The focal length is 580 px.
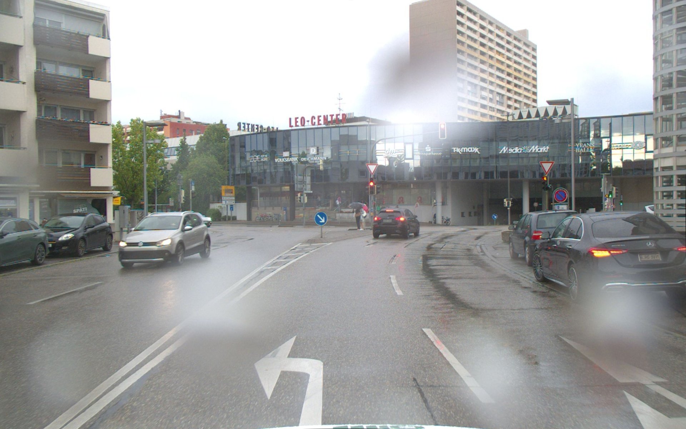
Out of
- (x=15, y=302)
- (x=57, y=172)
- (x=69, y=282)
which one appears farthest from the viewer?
(x=57, y=172)

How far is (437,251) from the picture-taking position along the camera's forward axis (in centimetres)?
2053

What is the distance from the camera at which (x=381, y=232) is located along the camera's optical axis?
28584mm

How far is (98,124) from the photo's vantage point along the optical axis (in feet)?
125

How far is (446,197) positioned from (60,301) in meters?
70.8

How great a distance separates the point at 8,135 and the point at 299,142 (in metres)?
13.7

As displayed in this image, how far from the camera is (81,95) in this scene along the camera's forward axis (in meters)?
37.5

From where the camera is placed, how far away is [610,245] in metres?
8.80

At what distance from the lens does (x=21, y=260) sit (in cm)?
1637

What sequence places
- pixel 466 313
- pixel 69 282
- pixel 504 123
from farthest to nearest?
pixel 504 123
pixel 69 282
pixel 466 313

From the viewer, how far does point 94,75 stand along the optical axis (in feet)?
132

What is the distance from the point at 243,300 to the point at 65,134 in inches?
1262

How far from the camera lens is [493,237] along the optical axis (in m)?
27.4

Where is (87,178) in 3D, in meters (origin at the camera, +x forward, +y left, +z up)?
(37.60, 17.01, 2.03)

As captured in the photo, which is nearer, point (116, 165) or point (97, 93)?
point (97, 93)

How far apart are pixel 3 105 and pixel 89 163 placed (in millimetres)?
15625

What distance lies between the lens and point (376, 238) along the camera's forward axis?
27010 millimetres

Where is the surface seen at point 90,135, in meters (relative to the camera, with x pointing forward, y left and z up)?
(37.80, 16.92, 4.69)

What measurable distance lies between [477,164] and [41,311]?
6795 centimetres

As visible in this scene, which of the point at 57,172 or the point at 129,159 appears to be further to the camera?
the point at 129,159

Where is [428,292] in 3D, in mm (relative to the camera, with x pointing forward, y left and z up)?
(10945, -1525, -1471)

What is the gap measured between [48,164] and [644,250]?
42747 millimetres

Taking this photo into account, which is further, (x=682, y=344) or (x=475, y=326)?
(x=475, y=326)
